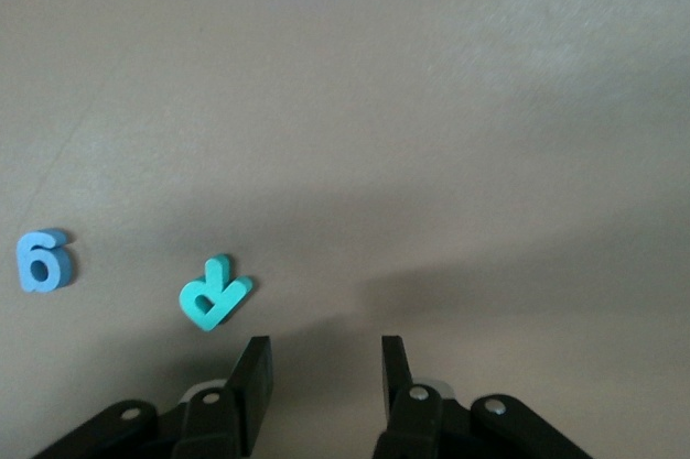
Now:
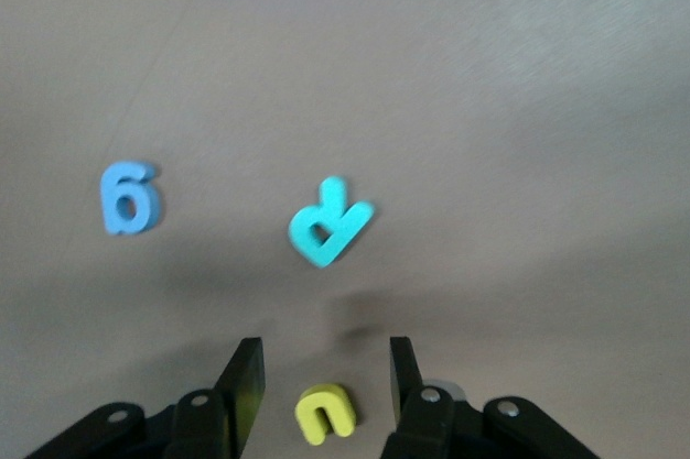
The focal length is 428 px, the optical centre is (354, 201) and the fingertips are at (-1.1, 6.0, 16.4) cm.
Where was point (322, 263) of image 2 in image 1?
[207, 328]
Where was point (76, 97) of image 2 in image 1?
out of view
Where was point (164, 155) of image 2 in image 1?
[74, 224]
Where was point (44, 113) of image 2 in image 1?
out of view
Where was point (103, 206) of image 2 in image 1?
[18, 268]
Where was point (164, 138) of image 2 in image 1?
[74, 209]
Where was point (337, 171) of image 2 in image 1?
[224, 248]
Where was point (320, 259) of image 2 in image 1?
[205, 324]
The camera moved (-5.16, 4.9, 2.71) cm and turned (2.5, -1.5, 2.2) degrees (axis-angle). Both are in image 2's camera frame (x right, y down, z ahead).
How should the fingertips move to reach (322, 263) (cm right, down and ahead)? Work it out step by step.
Same point in image 1: (207, 328)
Lens distortion: small
Corrected for the turn = (207, 328) rotated by (-2.5, 1.5, -2.2) degrees = (223, 353)
Shift in x = 223 - 322 = -99 px
Pixels from centre = 223 - 354 = -131 px
Depth = (focal length * move right - pixels from centre * move ahead) / shift = (428 * (-5.16) - (-131) * 2.71) / (-99) = (-2208.48 - (-355.01)) / (-99) = -1853.47 / (-99) = 18.7 cm
Right of the camera = (x - centre x) * depth / focal length = (322 - 354) * 18.7 / 428 = -1.4 cm
Down from the camera = (y - centre y) * depth / focal length = (263 - 201) * 18.7 / 428 = 2.7 cm
From the fingertips = (right, down, depth) - fingertips = (-1.4, 2.7, 18.7) - (-1.1, 6.0, 16.4) = (-0.3, -3.3, 2.3) cm
Would closing now pinch that exact spot? no
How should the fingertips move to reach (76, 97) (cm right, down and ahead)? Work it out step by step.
Same point in image 1: out of view, so can't triangulate
Estimated depth: about 19.9 cm
Right of the camera: about -13.1 cm
Down from the camera: about -4.9 cm
From the fingertips = (right, down, depth) - fingertips = (-13.1, -4.9, 19.9) - (-1.1, 6.0, 16.4) = (-12.0, -10.9, 3.5) cm
Would closing now pinch that exact spot? no
